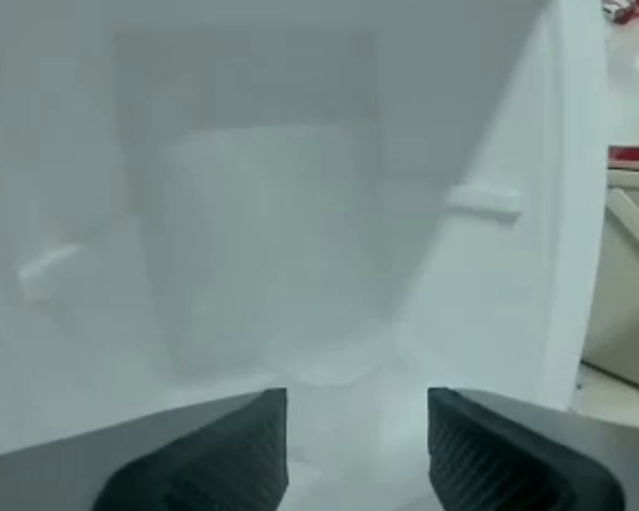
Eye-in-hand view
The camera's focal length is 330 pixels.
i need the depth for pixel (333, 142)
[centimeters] ~25.7 centimeters
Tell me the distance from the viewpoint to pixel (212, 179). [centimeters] ~23.4 centimeters
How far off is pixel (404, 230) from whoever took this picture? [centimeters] ~26.4 centimeters
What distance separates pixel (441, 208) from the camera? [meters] ~0.220 meters
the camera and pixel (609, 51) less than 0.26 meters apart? No
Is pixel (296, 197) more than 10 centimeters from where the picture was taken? Yes
